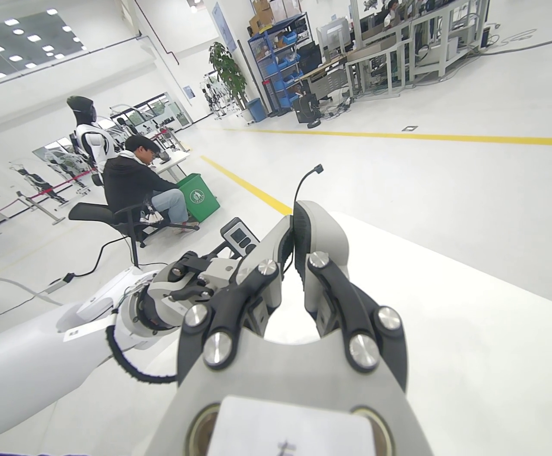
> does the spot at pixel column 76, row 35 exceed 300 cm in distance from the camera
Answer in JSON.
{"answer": true}
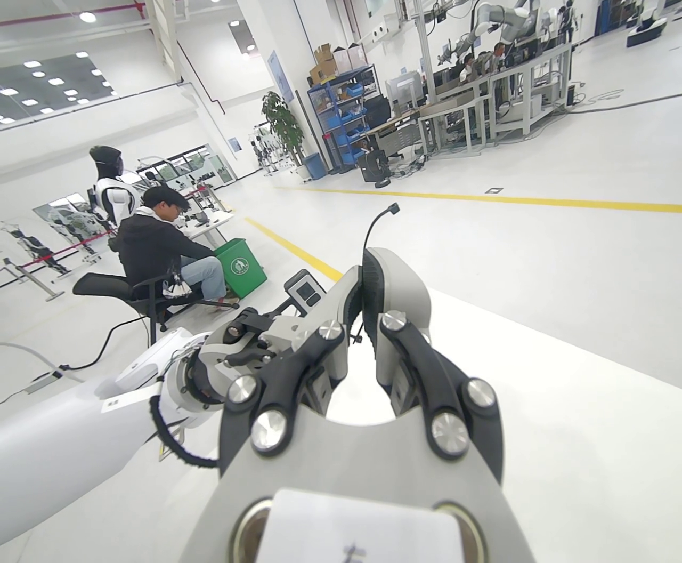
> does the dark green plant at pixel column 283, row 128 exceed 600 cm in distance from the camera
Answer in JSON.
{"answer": false}
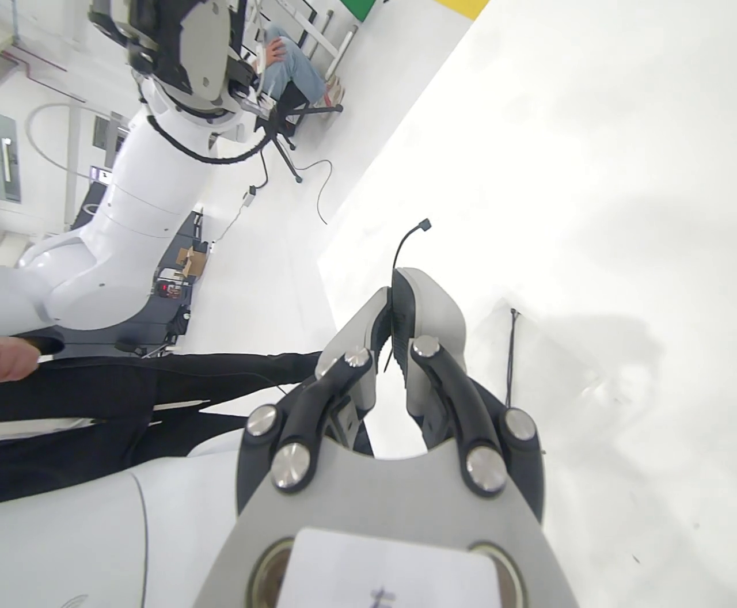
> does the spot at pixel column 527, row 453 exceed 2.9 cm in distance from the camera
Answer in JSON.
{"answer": true}
